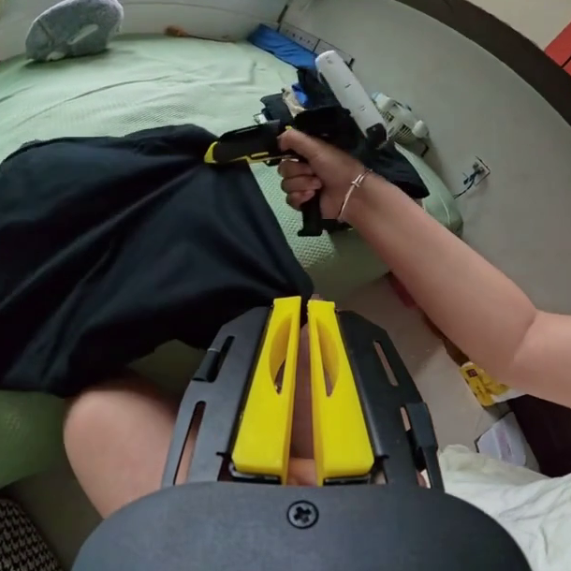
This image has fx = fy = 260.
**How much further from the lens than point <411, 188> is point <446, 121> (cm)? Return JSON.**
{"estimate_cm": 47.1}

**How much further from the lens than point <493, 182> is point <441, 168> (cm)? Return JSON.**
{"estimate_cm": 18.1}

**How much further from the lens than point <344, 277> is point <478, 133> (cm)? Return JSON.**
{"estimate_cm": 34.8}

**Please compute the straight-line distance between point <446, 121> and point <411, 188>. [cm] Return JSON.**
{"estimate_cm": 89.6}

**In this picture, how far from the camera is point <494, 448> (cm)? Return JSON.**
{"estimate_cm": 102.2}

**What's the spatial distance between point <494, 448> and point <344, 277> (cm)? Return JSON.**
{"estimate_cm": 152.5}

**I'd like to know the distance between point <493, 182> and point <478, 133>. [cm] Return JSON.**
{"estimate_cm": 23.6}

